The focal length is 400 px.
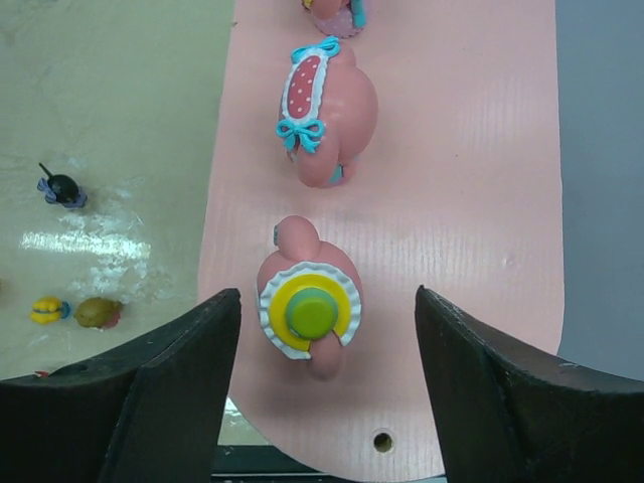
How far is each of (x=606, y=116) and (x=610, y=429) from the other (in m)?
0.593

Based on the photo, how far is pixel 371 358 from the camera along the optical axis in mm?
180

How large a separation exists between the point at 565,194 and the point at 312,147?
54.5 cm

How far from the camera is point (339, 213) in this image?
18.8 centimetres

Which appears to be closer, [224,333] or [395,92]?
[224,333]

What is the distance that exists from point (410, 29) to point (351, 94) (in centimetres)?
9.7

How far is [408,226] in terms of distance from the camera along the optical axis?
19.1cm

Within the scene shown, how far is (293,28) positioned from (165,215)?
0.385 m

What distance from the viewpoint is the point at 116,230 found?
0.509 m

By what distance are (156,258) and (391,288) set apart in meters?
0.415

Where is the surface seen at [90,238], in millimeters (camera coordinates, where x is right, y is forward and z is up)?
(-307, 502, 11)

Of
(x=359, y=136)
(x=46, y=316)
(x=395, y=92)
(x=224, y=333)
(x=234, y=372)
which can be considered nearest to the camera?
(x=224, y=333)

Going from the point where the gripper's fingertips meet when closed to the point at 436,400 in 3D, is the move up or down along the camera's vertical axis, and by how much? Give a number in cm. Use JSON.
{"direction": "down", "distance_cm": 2.8}

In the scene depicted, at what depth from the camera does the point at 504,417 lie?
7.2cm

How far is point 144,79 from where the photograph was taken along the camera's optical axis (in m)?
0.546

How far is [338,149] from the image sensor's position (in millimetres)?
146

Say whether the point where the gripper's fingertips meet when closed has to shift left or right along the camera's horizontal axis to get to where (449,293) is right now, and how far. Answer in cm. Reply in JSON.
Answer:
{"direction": "right", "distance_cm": 5.8}

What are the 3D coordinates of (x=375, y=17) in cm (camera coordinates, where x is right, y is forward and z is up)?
(2.4, 20.8, 12.2)

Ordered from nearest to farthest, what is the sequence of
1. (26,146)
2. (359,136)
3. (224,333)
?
(224,333) → (359,136) → (26,146)

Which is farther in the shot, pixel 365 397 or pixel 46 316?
pixel 46 316

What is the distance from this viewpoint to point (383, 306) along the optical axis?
0.604ft

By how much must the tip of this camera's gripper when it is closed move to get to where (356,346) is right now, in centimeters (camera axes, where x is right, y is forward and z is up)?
(1.3, 3.1, -2.7)

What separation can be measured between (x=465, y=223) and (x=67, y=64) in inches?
23.19

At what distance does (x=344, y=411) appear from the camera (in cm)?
17.5

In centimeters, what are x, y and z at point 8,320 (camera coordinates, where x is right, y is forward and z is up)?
(-38.7, 47.1, -8.8)

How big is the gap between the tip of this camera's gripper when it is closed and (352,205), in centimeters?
5.7

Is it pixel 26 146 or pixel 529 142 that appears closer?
pixel 529 142
